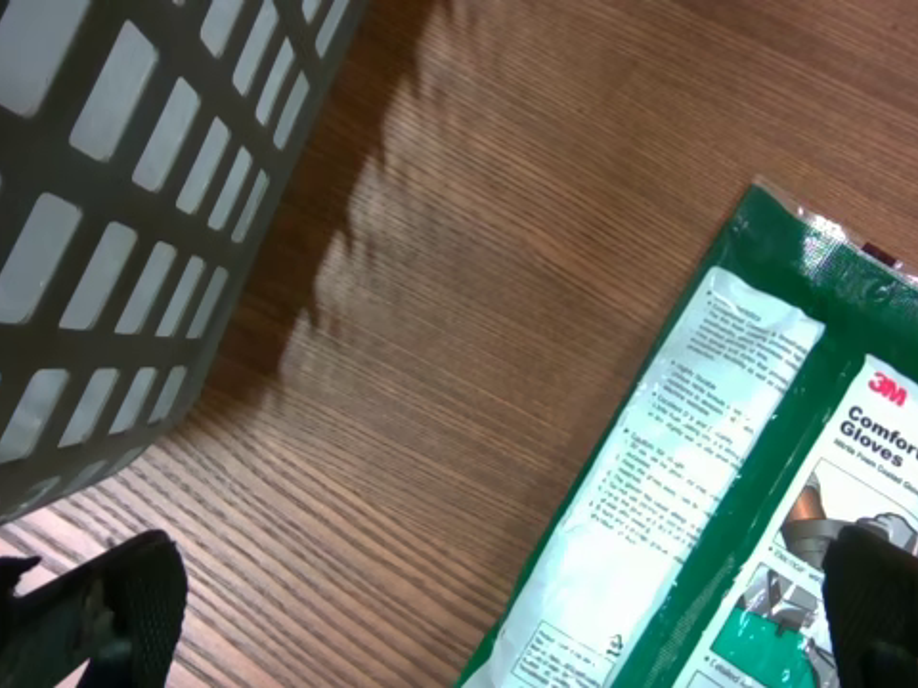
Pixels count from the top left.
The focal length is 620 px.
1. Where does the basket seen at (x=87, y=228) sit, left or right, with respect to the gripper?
left
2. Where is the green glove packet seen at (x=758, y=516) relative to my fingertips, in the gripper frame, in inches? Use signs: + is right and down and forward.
(3.8, 3.7, 4.6)
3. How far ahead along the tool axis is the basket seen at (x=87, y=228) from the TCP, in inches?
2.4
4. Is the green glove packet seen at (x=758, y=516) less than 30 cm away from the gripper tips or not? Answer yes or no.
yes
